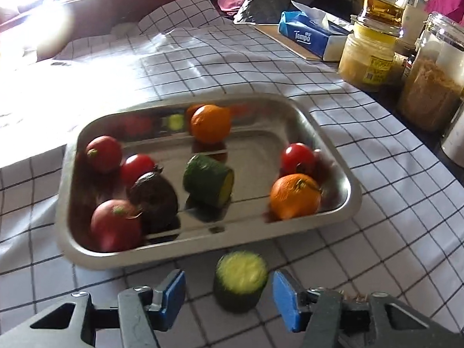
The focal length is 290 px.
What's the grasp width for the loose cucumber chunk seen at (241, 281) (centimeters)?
Around 3.2 centimeters.
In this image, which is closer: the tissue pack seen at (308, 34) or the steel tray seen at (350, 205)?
The steel tray.
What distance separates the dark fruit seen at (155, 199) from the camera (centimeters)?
Around 21.4 centimeters.
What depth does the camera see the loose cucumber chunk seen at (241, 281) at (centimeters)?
Around 16.9 centimeters.
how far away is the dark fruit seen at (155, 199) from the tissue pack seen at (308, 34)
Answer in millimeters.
Around 461 millimeters.
